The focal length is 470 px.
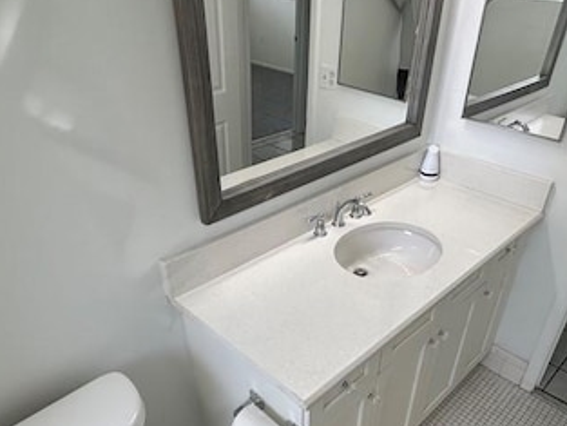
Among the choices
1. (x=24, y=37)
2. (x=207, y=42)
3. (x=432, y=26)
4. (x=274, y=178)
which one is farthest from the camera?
(x=432, y=26)

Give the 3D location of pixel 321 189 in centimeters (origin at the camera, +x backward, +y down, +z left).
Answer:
(-164, -7, -14)

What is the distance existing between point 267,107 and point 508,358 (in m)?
1.61

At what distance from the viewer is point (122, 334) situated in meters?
1.27

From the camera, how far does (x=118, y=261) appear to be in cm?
121

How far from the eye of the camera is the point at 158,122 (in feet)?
3.80

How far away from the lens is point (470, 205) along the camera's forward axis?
71.5 inches

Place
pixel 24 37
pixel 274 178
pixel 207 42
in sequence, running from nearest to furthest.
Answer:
pixel 24 37 < pixel 207 42 < pixel 274 178

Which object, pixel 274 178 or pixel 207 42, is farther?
pixel 274 178

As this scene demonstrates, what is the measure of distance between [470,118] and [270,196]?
0.93 m

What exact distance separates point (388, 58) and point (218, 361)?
1.20 m

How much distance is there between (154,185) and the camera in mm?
1202

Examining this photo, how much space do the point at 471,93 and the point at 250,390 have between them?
1363 millimetres

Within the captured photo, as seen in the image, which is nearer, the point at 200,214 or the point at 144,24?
the point at 144,24

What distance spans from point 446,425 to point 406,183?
1.04m

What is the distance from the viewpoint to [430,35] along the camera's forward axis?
1721 millimetres

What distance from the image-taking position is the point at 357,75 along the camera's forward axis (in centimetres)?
170

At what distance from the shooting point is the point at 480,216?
1741 millimetres

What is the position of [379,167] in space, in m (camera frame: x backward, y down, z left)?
(-1.82, -0.16, -0.37)

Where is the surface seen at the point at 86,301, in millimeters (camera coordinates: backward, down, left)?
(-1176, 229, 484)

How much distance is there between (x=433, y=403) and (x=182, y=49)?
61.6 inches

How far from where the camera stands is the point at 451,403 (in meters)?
1.97
